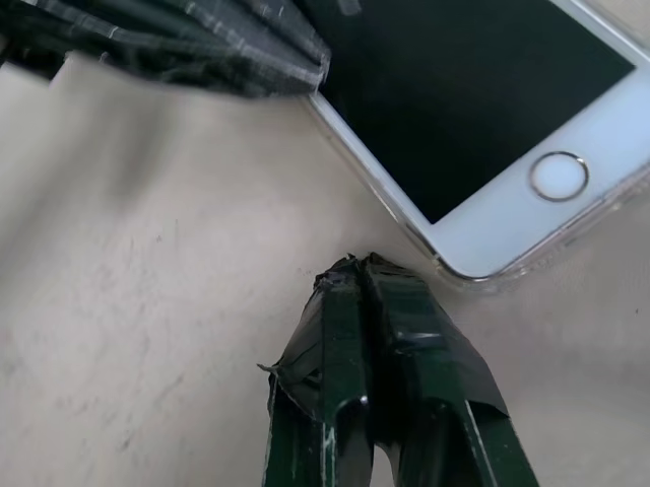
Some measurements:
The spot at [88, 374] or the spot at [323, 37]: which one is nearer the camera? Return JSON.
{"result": "spot at [323, 37]"}
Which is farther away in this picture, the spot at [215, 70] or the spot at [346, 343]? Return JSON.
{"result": "spot at [215, 70]"}
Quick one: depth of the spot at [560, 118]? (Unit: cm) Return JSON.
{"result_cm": 7.9}
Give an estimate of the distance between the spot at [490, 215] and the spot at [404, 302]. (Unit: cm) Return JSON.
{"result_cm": 2.7}
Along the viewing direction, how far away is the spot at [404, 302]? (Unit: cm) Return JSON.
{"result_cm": 7.0}
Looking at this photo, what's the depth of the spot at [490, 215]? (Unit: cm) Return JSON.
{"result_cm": 8.1}
